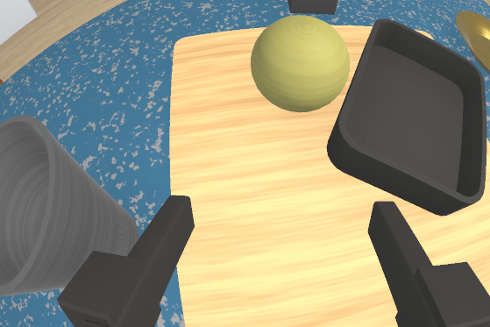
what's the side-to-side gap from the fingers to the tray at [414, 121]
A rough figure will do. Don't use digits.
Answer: right eleven centimetres
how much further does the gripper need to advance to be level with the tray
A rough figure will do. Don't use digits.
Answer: nine centimetres
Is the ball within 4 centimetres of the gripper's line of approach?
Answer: no
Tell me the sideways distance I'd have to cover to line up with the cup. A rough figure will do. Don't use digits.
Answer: left seven centimetres
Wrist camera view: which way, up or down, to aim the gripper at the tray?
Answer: up
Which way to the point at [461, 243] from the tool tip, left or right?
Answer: right
